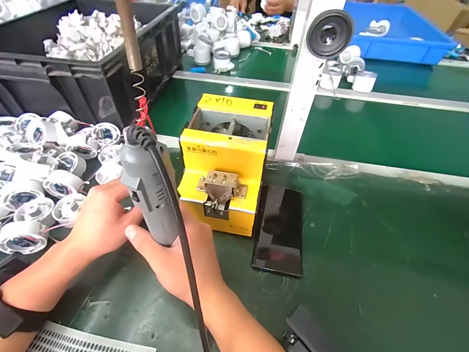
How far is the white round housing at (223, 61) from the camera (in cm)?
81.5
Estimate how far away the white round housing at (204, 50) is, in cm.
87.2
